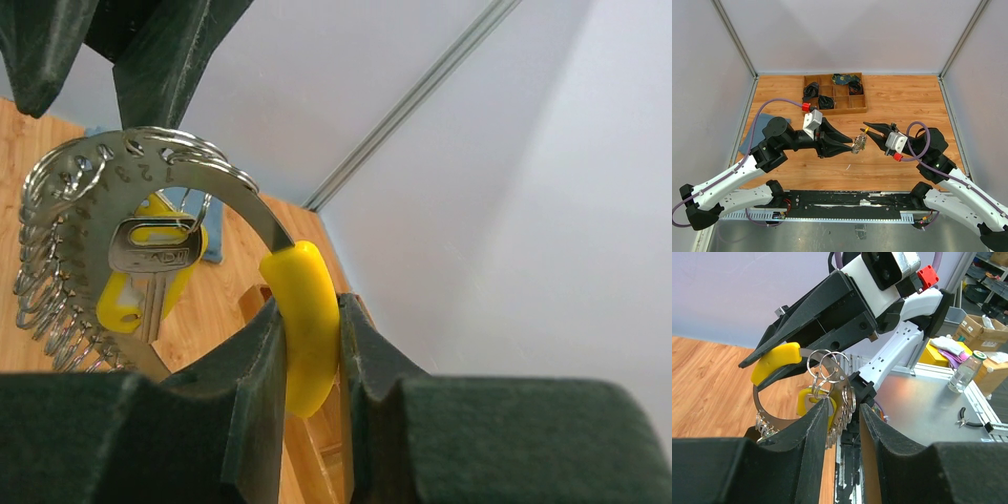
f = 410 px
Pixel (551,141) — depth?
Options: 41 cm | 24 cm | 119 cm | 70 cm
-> 70 cm
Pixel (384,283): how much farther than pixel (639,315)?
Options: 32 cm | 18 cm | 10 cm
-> 32 cm
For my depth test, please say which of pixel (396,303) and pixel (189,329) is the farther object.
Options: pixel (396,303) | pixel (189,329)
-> pixel (396,303)
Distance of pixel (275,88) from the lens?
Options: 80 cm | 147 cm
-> 80 cm
